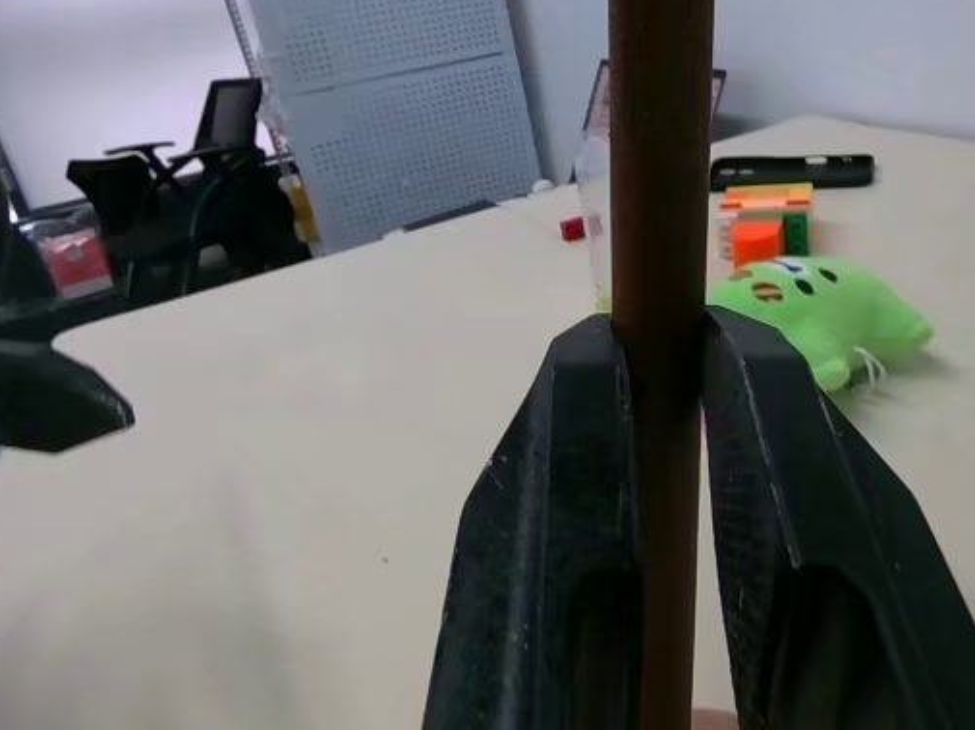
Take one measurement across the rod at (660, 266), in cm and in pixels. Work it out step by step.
Physical span ~ 1.1 cm
Endpoints: (612, 266), (705, 266)
Apparent span = 705 - 612 = 93 px
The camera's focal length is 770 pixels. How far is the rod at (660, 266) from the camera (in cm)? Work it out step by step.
Distance from the camera = focal length * physical span / apparent span = 770 * 1.1 / 93 = 9.1 cm
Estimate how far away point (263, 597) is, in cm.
28.7
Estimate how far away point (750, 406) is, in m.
0.074
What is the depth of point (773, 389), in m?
0.075
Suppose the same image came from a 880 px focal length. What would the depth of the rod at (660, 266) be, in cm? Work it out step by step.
Distance from the camera = focal length * physical span / apparent span = 880 * 1.1 / 93 = 10.4 cm
